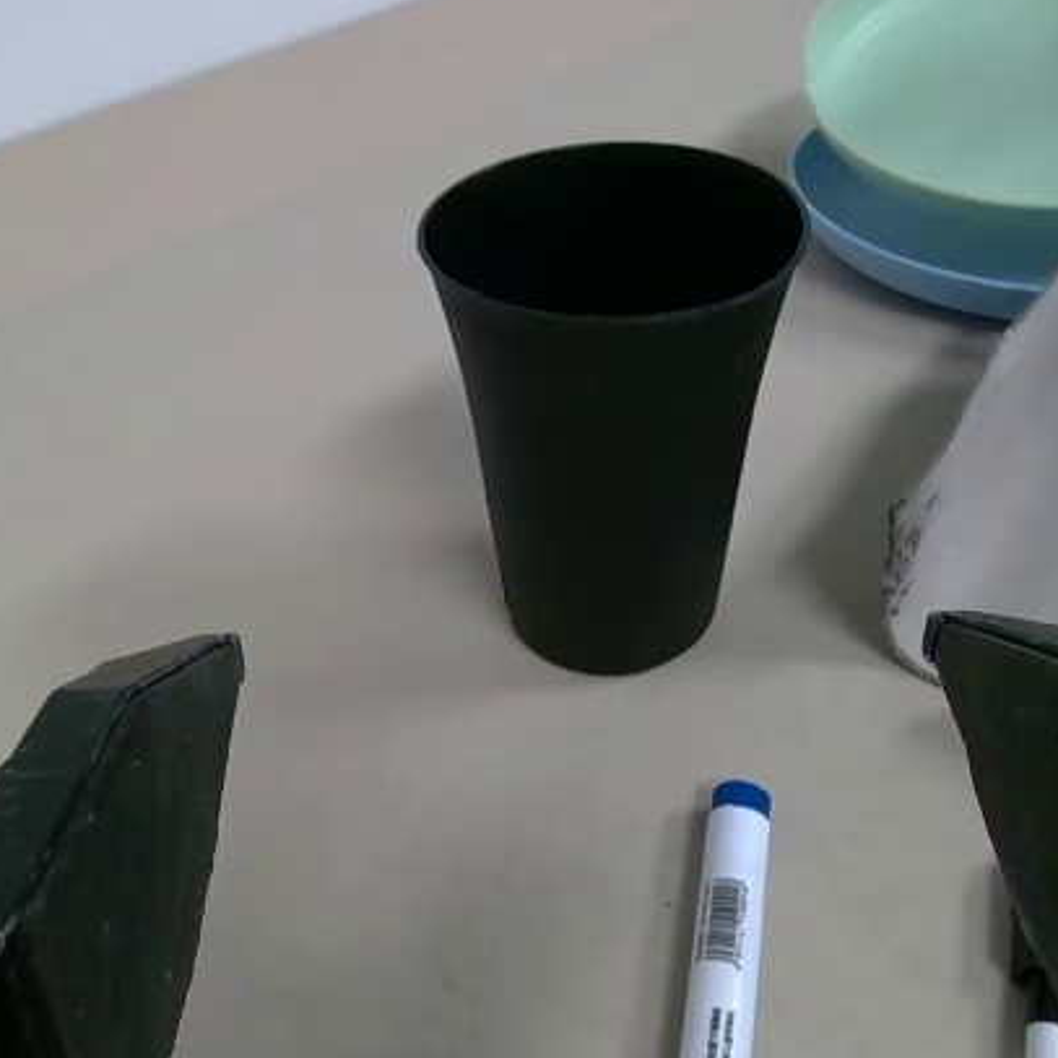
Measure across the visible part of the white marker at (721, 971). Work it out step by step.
Real size ≈ 1.1 cm
Edges: (692, 968), (756, 976)
Size in the image = √((756 − 692)² + (976 − 968)²) = 64 px
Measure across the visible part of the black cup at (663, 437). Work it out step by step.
Real size ≈ 11.2 cm
Edges: (591, 147), (709, 622)
Size in the image = √((709 − 591)² + (622 − 147)²) = 489 px
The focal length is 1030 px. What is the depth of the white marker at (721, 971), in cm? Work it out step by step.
Distance from the camera = focal length × real size / size in the image = 1030 × 1.1 / 64 = 17.7 cm
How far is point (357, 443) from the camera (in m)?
0.32
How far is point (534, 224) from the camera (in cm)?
23.0
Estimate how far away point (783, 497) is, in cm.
28.9
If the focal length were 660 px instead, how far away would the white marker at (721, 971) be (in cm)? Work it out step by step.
Distance from the camera = focal length × real size / size in the image = 660 × 1.1 / 64 = 11.3 cm
